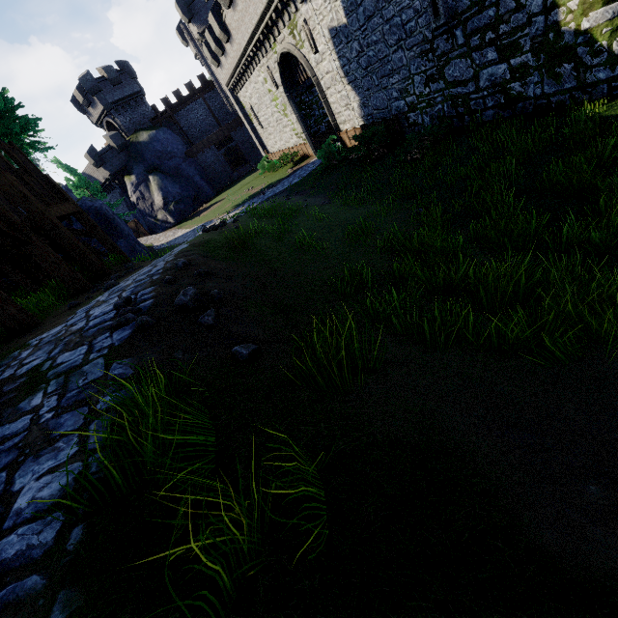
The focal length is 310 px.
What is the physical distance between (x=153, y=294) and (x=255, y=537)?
11.6 feet

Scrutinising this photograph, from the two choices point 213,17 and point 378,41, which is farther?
point 213,17

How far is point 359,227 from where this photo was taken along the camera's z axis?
8.23 meters

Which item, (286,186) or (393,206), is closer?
(393,206)

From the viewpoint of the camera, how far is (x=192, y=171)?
127ft

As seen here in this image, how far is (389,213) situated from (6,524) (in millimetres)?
8936

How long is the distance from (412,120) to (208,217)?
2042cm

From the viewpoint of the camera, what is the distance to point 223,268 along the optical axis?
16.5 ft

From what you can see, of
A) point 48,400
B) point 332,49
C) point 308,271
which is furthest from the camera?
point 332,49

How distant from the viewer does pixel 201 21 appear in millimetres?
33406

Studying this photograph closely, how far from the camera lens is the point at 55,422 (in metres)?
2.50

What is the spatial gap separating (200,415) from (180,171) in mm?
42984

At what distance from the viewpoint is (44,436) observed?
94.0 inches

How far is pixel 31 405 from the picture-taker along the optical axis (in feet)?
9.17

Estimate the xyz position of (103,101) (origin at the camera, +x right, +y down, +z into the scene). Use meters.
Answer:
(-24.07, -24.30, 36.25)

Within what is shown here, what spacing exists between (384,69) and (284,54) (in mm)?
9317

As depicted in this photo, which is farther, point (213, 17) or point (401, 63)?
point (213, 17)

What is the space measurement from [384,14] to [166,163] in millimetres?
33733

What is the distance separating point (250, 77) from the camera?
26.1m

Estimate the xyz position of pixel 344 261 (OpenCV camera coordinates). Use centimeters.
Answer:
(68, -92, 592)

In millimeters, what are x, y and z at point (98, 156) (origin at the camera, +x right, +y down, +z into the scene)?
(-25605, -18457, 37500)

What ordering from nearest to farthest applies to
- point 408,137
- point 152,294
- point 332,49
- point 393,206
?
point 152,294 → point 393,206 → point 408,137 → point 332,49

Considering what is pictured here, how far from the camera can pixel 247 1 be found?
59.9 feet
